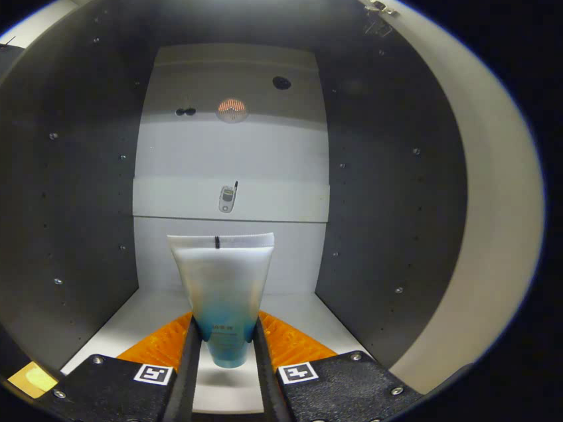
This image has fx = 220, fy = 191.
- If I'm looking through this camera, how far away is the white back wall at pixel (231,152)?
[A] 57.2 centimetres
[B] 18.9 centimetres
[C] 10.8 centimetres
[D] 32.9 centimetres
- [D]
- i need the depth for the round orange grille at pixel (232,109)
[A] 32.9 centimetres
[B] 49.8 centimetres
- [A]
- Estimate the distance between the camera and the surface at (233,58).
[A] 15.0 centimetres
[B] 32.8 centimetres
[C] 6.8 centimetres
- [B]
